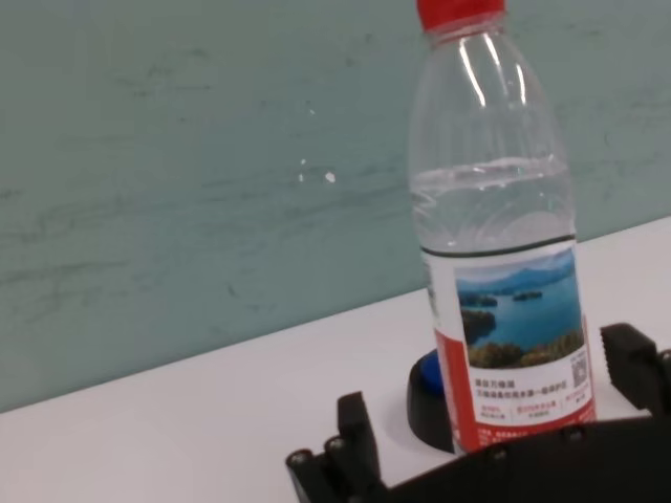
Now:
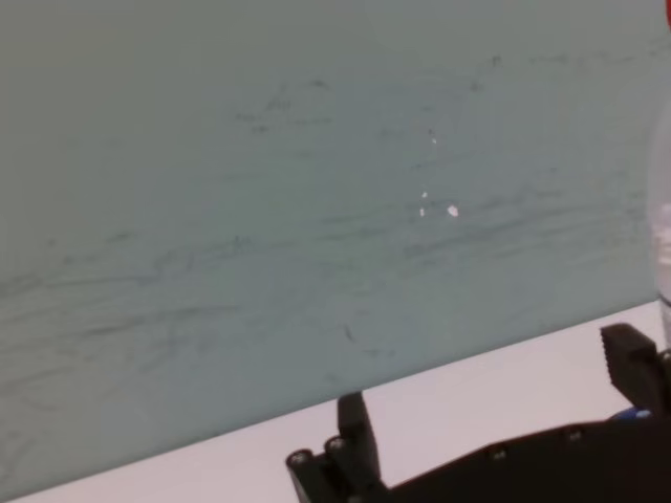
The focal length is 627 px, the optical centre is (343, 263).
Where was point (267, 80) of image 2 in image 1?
[148, 48]
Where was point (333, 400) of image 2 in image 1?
[217, 350]
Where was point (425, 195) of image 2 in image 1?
[303, 162]
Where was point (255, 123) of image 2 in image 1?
[136, 88]
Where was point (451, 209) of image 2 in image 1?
[328, 175]
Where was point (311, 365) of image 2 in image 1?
[196, 317]
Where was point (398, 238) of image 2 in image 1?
[278, 201]
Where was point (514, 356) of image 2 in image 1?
[382, 310]
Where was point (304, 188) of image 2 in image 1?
[186, 152]
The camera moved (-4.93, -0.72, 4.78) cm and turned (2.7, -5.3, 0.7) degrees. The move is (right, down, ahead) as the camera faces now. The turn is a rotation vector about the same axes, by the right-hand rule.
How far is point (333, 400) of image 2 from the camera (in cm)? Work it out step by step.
Match in image 1: (217, 350)
Lens distortion: small
Without the rotation = (217, 350) rotated by (-2.7, 5.3, -0.7) degrees = (277, 380)
Parallax in x = 277 - 333 = -56 px
Pixels from centre = 277 - 343 = -66 px
Depth = (focal length · move right - pixels from centre · move ahead) / parallax = (627 · (-4.93) - (-66) · 4.78) / (-56) = (-3091.11 - (-315.48)) / (-56) = -2775.63 / (-56) = 49.6 cm
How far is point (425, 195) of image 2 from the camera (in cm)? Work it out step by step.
Match in image 1: (303, 162)
Lens distortion: small
Without the rotation = (303, 162) rotated by (-2.7, 5.3, -0.7) degrees = (360, 192)
Parallax in x = 360 - 425 = -65 px
Pixels from centre = 360 - 343 = 17 px
Depth = (focal length · move right - pixels from centre · move ahead) / parallax = (627 · (-4.93) - 17 · 4.78) / (-65) = (-3091.11 - 81.26) / (-65) = -3172.37 / (-65) = 48.8 cm
